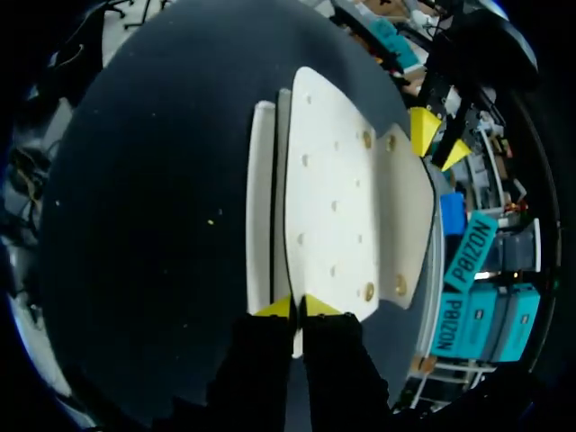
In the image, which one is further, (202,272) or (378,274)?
(378,274)

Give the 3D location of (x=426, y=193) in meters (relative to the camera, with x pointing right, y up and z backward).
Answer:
(0.106, 0.025, -0.131)

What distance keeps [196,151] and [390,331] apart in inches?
15.05

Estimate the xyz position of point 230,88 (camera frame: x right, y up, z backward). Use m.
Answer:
(-0.061, 0.124, -0.136)

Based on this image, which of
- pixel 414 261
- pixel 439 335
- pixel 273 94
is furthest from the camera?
pixel 439 335

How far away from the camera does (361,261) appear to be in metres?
0.155

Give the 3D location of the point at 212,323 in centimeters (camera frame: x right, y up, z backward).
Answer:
(-6.1, -7.2, -11.4)

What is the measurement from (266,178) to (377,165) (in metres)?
0.115

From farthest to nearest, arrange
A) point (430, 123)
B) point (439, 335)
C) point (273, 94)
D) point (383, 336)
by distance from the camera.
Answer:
point (439, 335) > point (383, 336) > point (273, 94) > point (430, 123)

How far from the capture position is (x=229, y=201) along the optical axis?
0.133 m

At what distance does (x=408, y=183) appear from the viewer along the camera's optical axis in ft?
0.484

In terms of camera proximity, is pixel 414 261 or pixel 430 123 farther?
pixel 414 261

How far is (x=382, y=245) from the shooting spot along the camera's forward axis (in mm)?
174

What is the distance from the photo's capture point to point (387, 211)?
17.0cm

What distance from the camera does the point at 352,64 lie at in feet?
0.987

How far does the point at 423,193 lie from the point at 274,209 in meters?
0.125

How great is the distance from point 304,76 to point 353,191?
10.0 cm

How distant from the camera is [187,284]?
108 mm

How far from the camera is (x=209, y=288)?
117 mm

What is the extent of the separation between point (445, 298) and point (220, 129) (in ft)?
3.314

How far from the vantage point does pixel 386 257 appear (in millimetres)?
170

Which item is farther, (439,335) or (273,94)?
(439,335)
